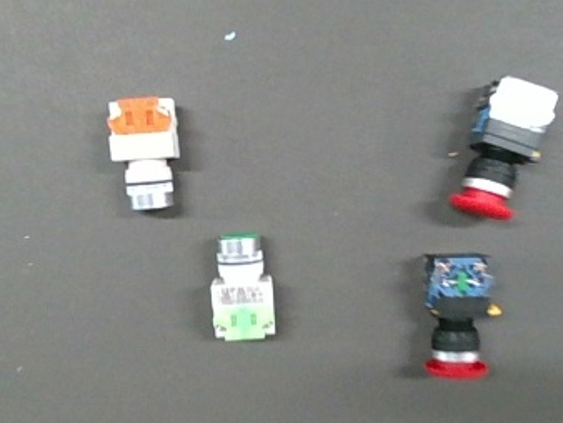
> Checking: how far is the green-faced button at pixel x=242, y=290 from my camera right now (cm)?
~38.1 cm
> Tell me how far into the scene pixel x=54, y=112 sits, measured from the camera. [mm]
~399 mm
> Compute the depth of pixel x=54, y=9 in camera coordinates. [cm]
~39.5 cm
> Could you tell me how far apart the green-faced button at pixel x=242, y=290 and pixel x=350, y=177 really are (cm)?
~9.8 cm
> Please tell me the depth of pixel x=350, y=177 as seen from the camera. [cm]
~40.8 cm
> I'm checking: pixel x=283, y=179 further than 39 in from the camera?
no
